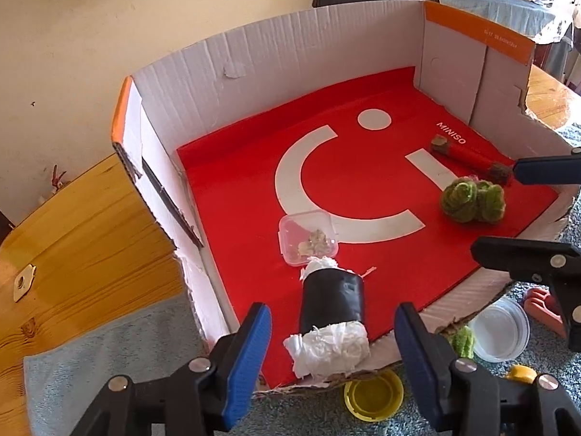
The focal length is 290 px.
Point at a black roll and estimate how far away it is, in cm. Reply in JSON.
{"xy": [332, 294], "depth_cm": 14.4}
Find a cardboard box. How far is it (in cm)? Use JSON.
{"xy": [471, 64], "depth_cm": 21.4}
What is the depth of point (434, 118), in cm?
26.0
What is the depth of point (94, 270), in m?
0.20
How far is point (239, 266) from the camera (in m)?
0.18
